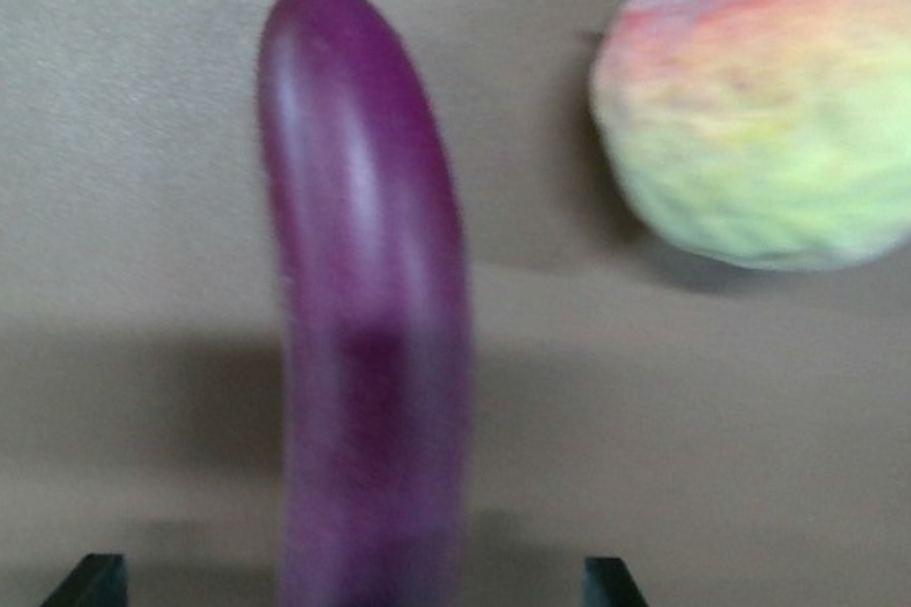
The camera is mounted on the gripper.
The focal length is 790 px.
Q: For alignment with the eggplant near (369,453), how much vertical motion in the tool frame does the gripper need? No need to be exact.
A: 3 cm up in the tool frame.
